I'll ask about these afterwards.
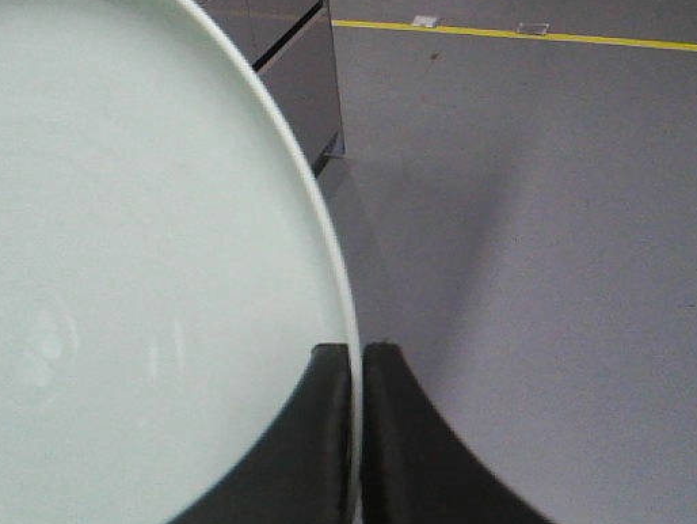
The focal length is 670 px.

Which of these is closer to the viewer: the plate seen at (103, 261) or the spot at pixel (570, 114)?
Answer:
The plate seen at (103, 261).
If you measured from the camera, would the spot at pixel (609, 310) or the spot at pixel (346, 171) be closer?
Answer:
The spot at pixel (609, 310).
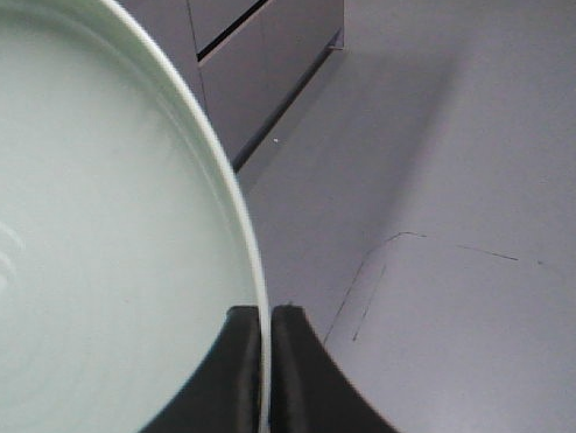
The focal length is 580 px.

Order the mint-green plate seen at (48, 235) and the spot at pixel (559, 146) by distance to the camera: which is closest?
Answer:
The mint-green plate seen at (48, 235).
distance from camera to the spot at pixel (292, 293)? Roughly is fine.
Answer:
~150 centimeters.
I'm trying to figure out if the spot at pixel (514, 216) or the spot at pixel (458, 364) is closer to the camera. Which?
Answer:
The spot at pixel (458, 364).
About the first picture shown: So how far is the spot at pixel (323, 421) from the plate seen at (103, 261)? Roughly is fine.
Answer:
~8 centimeters.
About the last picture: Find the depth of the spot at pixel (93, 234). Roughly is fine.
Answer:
~14 centimeters.
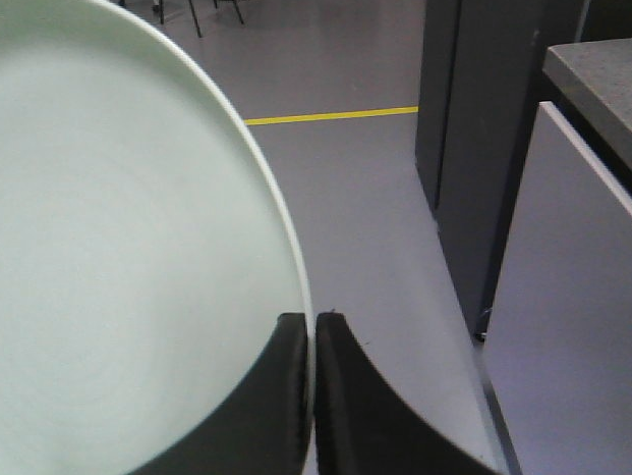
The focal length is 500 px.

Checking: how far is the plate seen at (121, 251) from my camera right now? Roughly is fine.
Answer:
~15 centimeters.
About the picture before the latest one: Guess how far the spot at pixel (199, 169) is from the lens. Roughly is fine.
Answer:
~14 centimeters.
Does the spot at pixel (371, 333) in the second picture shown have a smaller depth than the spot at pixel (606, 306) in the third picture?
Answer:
No.
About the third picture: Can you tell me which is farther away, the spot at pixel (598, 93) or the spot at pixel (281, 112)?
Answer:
The spot at pixel (281, 112).
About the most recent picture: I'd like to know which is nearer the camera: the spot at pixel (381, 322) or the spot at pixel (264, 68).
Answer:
The spot at pixel (381, 322).
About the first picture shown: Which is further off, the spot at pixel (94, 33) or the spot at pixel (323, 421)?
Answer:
The spot at pixel (94, 33).
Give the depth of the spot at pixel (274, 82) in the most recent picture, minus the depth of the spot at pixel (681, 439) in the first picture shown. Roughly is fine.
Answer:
148 centimeters.
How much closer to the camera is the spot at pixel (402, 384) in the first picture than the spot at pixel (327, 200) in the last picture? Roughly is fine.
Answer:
178 centimeters.
